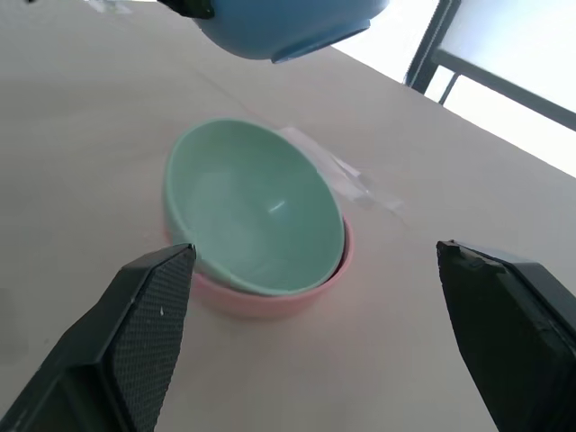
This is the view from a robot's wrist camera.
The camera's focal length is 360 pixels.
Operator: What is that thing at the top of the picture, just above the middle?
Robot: It's a blue rounded object that looks like a bowl or cup, only partly in view.
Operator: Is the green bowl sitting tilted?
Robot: Yes, it's tilted.
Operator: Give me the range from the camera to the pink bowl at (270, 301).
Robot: That's 0.215 m.
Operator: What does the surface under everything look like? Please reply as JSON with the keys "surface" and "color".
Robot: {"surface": "smooth, flat tabletop", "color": "light grayish beige"}
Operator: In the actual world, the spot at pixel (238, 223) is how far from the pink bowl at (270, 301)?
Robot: About 0.083 m.
